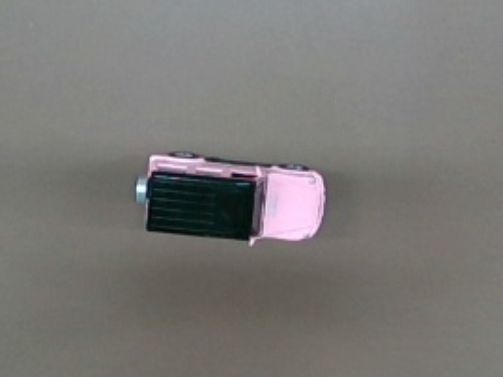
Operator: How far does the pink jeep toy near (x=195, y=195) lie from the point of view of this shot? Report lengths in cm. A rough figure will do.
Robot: Around 48 centimetres
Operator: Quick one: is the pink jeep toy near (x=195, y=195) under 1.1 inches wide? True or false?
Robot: False
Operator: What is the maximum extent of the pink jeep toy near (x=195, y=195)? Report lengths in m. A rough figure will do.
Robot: Around 0.13 metres
